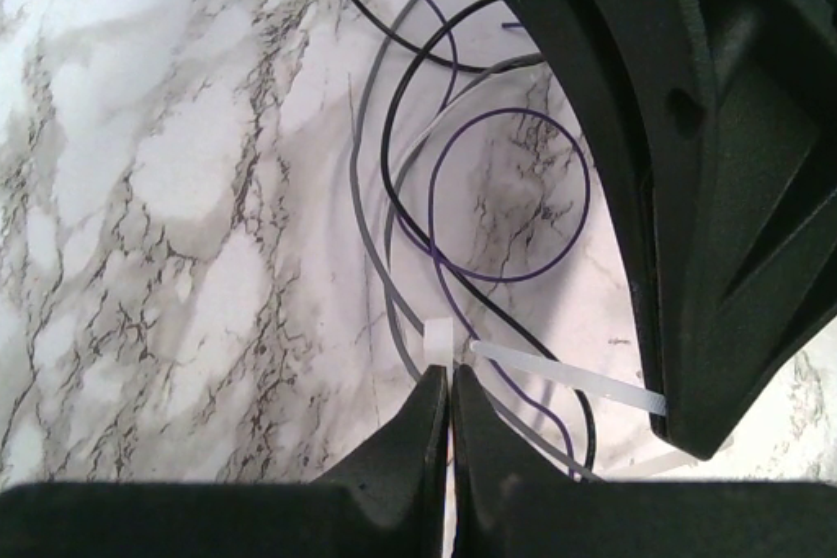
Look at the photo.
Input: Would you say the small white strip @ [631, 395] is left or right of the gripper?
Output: right
